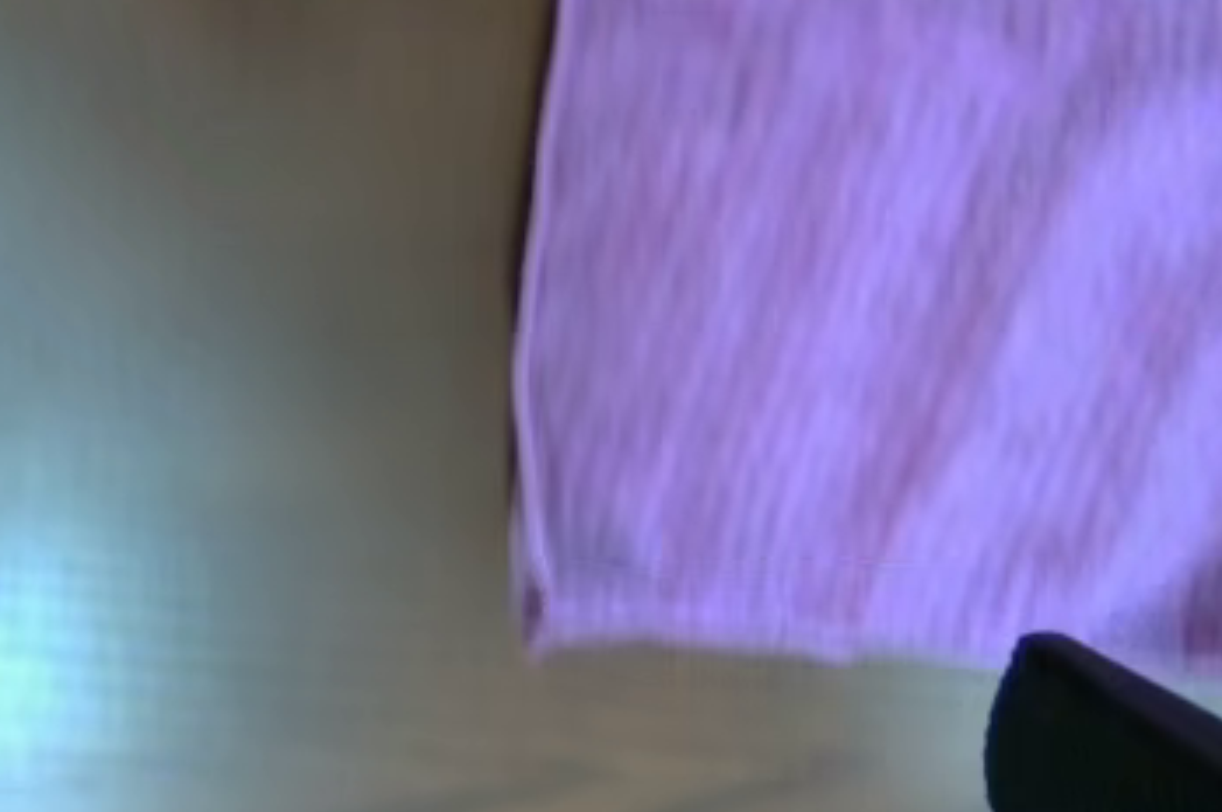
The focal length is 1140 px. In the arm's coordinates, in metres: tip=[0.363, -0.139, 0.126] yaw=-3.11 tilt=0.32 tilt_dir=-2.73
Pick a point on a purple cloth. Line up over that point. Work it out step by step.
Purple cloth: at (1041, 271)
Spot straight below the gripper: (234, 242)
Offset right in the image ≈ 0.190 m
Offset up in the image ≈ -0.022 m
Image right, in the arm's axes = (cos(yaw), sin(yaw)) = (cos(-3.11), sin(-3.11)) = (-1.000, -0.032)
Image up, in the arm's axes = (-sin(yaw), cos(yaw)) = (0.032, -1.000)
Move = offset right · image right + offset up · image up = 0.190 · (-1.000, -0.032) + (-0.022) · (0.032, -1.000) = (-0.191, 0.016) m
Goal = tip + move = (0.363, -0.139) + (-0.191, 0.016) = (0.172, -0.123) m
Distance to move = √((-0.191)² + 0.016²) = 0.192 m
Lined up to begin with (within 0.02 m)? 0.192 ≥ 0.02, so no
